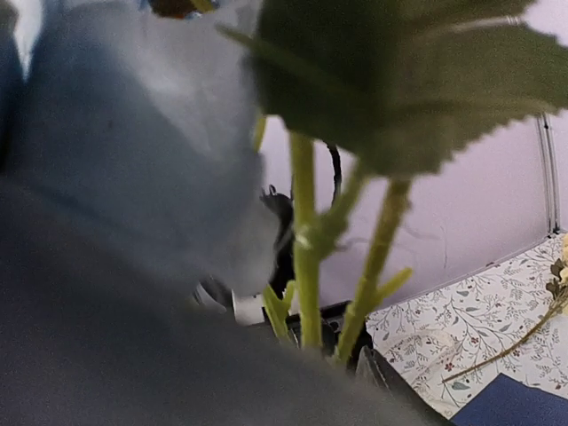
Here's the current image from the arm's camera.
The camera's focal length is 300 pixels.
Work out whether the spot at (536, 340) or the spot at (546, 234) is the more distant one.
=> The spot at (546, 234).
From where this photo was taken, how far away is the spot at (509, 150)?
=> Around 58.9 centimetres.
In this picture, how far from the camera is the spot at (508, 358)?
=> Around 37.8 centimetres.
The spot at (423, 366) vs the spot at (515, 196), which is nearer the lens?
=> The spot at (423, 366).
